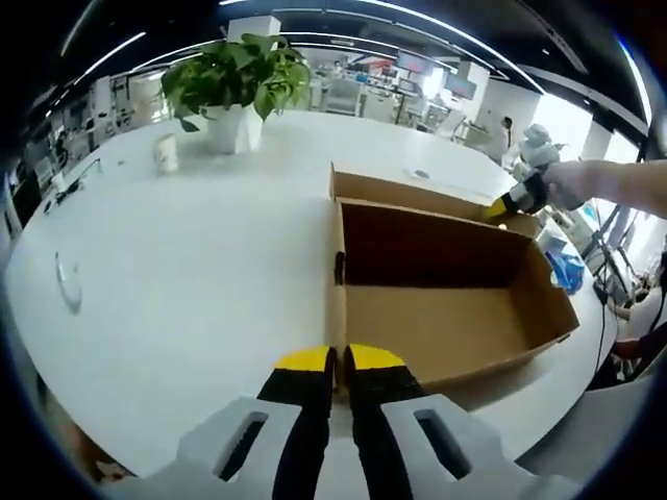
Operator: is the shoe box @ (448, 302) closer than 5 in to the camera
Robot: no
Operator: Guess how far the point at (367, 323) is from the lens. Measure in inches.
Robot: 8
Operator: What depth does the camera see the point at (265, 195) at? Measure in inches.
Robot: 14
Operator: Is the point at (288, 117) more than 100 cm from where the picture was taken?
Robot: no
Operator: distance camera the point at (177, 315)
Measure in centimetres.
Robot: 18
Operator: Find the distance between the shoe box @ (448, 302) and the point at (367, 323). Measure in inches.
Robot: 4
